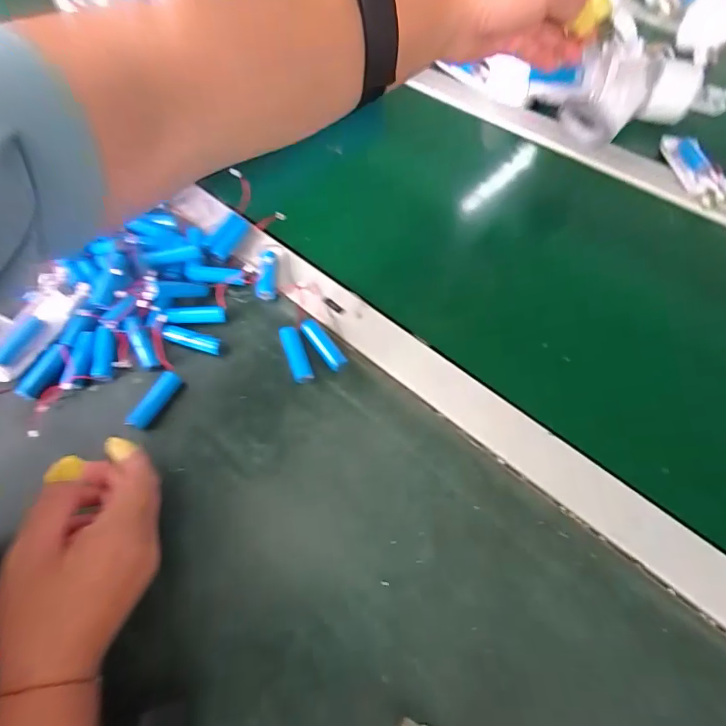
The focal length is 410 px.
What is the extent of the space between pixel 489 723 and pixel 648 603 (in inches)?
4.91

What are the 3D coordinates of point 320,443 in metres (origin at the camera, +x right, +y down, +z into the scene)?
(-0.033, 0.064, 0.327)

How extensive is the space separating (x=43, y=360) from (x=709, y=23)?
856 mm

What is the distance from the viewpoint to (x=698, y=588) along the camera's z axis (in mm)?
266

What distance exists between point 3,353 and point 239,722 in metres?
0.346

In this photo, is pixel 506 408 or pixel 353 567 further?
pixel 506 408

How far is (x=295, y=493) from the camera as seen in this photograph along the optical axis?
1.015 ft

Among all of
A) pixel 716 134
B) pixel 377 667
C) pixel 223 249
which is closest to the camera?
pixel 377 667

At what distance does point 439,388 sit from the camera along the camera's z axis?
34.1 centimetres

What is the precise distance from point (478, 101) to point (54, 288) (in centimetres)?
51.2

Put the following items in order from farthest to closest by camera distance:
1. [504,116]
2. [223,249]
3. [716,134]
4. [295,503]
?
[716,134] → [504,116] → [223,249] → [295,503]

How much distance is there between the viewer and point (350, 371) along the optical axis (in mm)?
352

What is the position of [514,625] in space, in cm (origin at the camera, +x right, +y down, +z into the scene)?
(9.6, 16.6, 26.2)

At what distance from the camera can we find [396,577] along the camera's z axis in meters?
0.279

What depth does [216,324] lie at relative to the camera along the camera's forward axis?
37.7cm

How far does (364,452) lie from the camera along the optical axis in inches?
12.63

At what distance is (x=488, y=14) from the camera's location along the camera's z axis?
0.265 m

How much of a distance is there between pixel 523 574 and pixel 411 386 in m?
0.154

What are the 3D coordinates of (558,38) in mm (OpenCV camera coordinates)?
(154, -255, 326)

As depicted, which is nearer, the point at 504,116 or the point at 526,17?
the point at 526,17

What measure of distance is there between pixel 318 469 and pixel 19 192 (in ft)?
0.778

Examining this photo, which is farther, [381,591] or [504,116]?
[504,116]

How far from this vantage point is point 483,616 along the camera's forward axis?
26.7 cm
